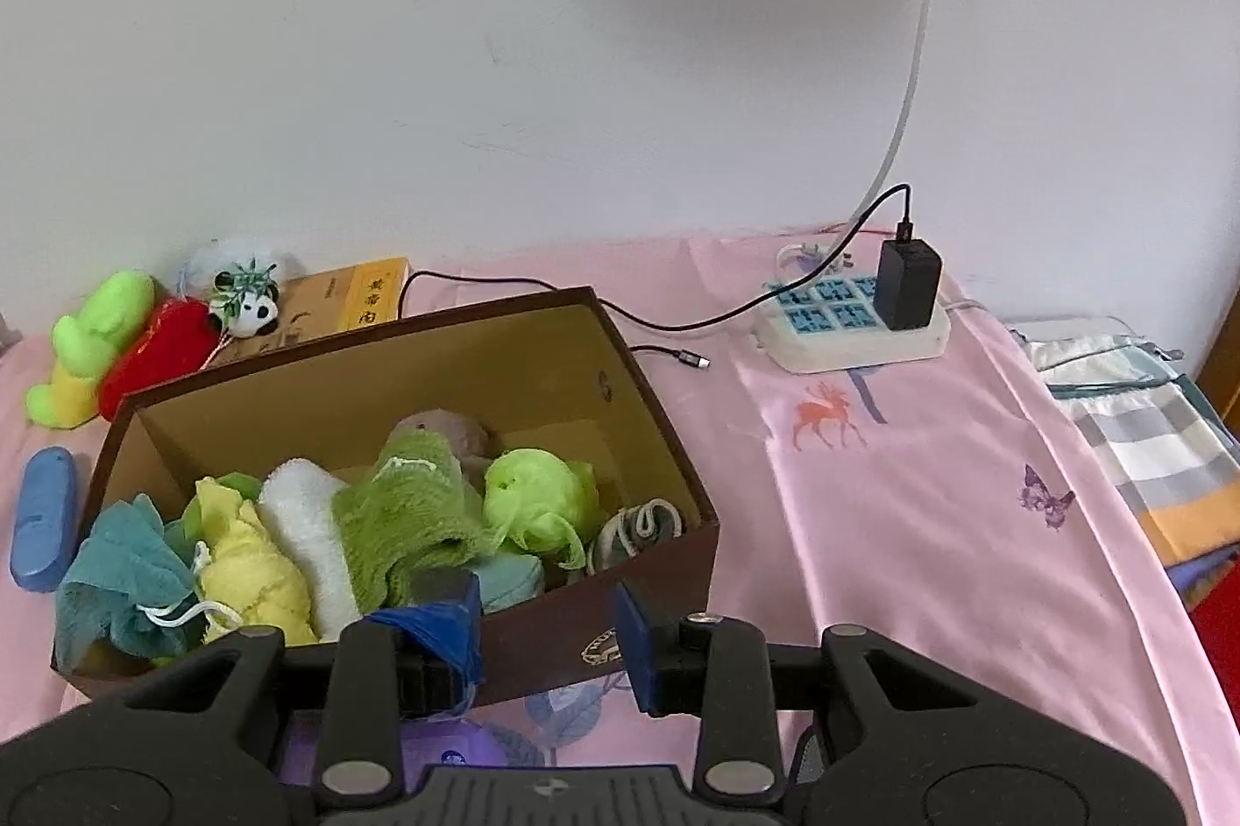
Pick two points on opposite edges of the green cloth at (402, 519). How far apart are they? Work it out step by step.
True span ≈ 6.5 cm
Opposite edges: (341, 538), (478, 497)
Span in pixels = sqrt((478 - 341)^2 + (538 - 497)^2) = 143 px
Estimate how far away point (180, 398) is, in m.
0.380
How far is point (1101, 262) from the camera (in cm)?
70.0
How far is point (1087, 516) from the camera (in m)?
0.358
